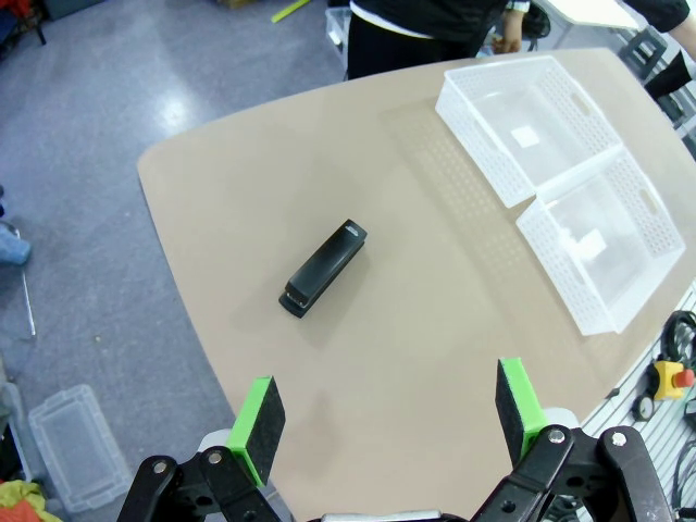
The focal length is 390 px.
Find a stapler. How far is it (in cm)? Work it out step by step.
Pixel: (323, 268)
Edges: (286, 309), (358, 225)
Size in the image = √((358 - 286)² + (309 - 225)²) = 111 px
True size ≈ 12.0 cm
Depth = focal length · true size / size in the image = 390 · 12.0 / 111 = 42.2 cm
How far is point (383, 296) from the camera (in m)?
0.454
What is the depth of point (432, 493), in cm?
38.4
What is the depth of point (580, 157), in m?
0.609
